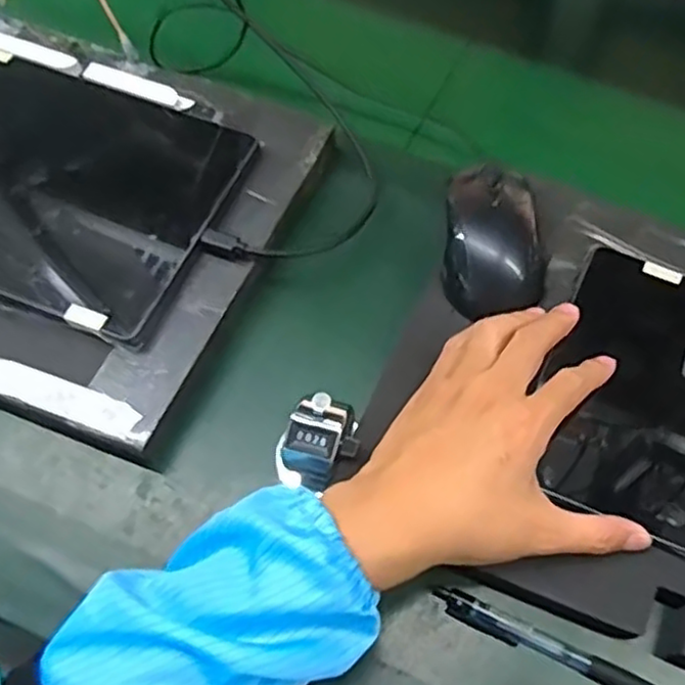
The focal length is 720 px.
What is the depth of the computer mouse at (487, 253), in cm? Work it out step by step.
Edge pixels: (491, 165), (491, 316)
True size ≈ 9.6 cm
Size in the image = 316 - 165 = 151 px
Distance = focal length × true size / size in the image = 720 × 9.6 / 151 = 45.8 cm
